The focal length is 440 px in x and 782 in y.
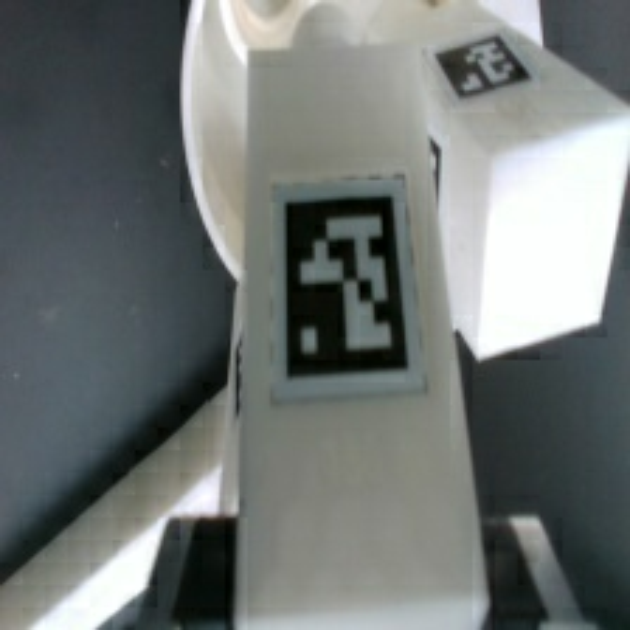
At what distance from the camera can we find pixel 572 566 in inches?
13.85

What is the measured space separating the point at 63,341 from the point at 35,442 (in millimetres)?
42

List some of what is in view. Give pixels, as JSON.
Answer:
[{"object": "held leg", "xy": [344, 310]}]

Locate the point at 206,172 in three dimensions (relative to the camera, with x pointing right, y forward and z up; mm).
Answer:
(-42, 167, 29)

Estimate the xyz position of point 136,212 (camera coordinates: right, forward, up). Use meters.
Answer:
(-0.080, 0.194, 0.024)

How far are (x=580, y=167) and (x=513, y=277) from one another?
2.1 centimetres

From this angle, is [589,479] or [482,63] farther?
[589,479]

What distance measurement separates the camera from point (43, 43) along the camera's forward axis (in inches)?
6.52

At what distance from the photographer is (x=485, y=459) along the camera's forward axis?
29.0 centimetres

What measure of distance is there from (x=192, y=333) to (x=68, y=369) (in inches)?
2.34

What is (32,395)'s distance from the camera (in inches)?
8.58

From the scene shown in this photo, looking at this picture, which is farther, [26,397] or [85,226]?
[26,397]

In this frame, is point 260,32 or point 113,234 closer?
point 260,32

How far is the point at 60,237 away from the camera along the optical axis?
0.632ft

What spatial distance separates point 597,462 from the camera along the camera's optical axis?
1.019ft

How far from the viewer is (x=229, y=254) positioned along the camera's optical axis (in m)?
0.171

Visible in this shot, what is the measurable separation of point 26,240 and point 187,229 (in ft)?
0.218

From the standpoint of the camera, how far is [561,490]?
1.034ft
